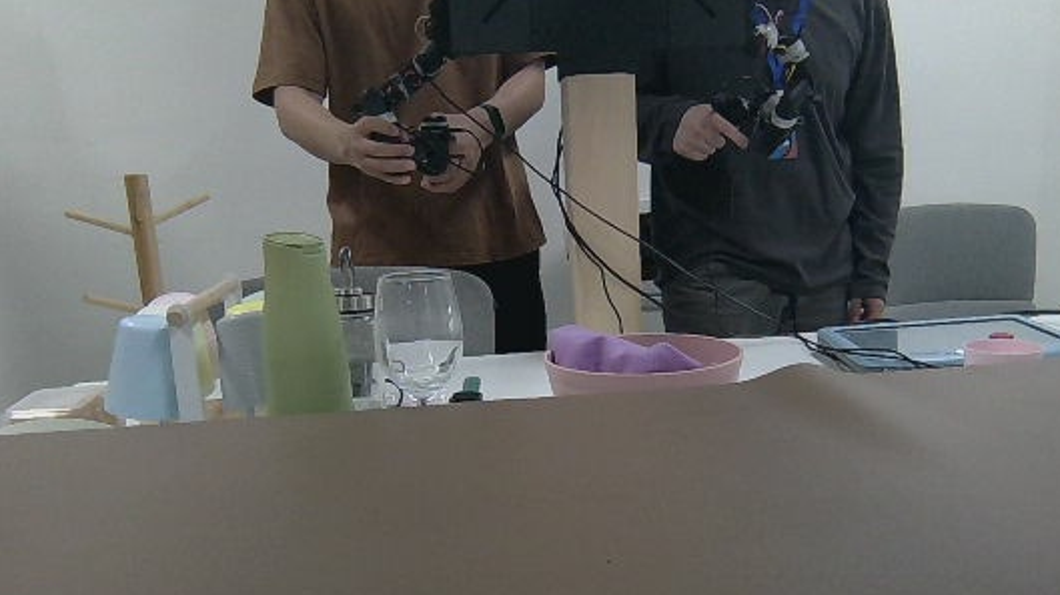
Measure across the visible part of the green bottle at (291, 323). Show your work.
Real size ≈ 5.8 cm
Edges: (265, 325), (339, 320)
Apparent size = sqrt((339 - 265)^2 + (325 - 320)^2) = 74 px
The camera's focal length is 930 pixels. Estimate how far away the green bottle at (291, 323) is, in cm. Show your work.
Distance = focal length * real size / apparent size = 930 * 5.8 / 74 = 72.9 cm
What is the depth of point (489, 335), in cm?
144.2
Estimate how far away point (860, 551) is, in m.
0.44
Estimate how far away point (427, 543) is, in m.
0.47
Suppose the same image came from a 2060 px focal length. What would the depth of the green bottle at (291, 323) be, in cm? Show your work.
Distance = focal length * real size / apparent size = 2060 * 5.8 / 74 = 161.5 cm
